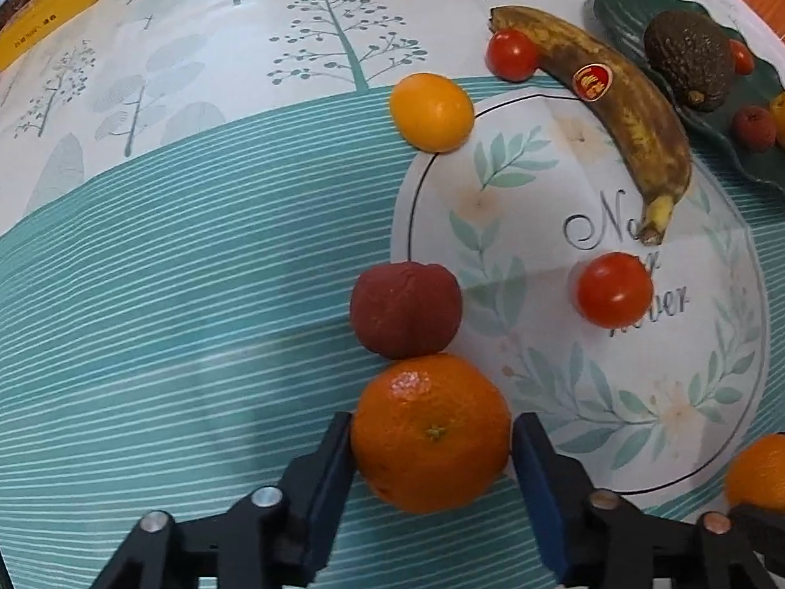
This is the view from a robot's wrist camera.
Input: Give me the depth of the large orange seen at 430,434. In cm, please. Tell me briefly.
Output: 9.5 centimeters.
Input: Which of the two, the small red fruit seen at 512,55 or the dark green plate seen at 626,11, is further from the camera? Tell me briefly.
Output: the dark green plate
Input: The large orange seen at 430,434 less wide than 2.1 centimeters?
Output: no
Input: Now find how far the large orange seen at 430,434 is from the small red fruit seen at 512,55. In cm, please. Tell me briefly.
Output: That's roughly 17.5 centimeters.
